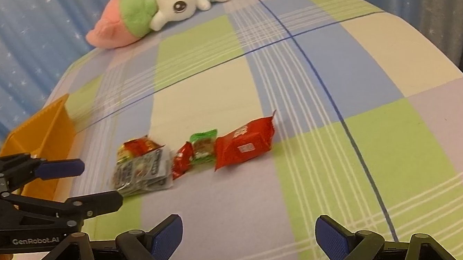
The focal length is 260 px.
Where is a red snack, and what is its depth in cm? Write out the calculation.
Location: (250, 141)
Edges: (238, 128), (251, 158)
Size in the image = sqrt((251 - 238)^2 + (158 - 128)^2) = 33 px
Actual size ≈ 3.0 cm
Depth = focal length * actual size / size in the image = 260 * 3.0 / 33 = 23.6 cm
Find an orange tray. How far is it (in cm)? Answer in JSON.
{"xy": [47, 135], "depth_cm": 30.7}
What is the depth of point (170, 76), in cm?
38.4
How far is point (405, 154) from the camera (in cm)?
19.7
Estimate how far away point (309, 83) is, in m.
0.28
